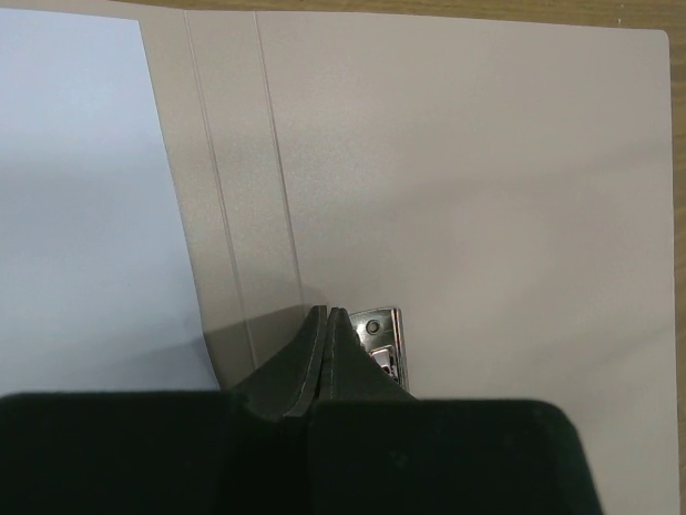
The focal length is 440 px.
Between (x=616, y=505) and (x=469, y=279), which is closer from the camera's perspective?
(x=469, y=279)

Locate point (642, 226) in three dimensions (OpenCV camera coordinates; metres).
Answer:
(0.162, -0.017, 0.233)

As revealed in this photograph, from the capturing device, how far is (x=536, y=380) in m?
0.202

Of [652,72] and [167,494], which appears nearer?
[167,494]

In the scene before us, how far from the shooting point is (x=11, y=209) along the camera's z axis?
10.9 centimetres

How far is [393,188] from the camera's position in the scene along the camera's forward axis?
0.523 feet

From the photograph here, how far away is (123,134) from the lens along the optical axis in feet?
0.393

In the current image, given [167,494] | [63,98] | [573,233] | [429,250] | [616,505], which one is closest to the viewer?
[167,494]

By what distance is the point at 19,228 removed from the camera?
0.359 ft

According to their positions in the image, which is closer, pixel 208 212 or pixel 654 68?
pixel 208 212

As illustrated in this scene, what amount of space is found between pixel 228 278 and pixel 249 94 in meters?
0.057

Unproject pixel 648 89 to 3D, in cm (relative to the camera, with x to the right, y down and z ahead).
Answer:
(16.0, -8.8, 22.6)

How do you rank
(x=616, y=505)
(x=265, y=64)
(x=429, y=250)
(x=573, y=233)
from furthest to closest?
(x=616, y=505), (x=573, y=233), (x=429, y=250), (x=265, y=64)

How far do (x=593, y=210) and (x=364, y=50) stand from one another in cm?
14.0

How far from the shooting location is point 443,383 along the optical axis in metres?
0.177

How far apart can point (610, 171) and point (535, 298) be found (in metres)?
0.080

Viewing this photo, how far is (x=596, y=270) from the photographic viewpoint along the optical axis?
217mm

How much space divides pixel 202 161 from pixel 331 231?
0.047 m

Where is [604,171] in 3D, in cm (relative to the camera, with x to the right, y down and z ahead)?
(13.0, -4.3, 21.4)

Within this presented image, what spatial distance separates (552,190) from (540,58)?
58 mm

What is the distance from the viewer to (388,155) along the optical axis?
0.158 meters

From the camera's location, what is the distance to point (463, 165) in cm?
17.4
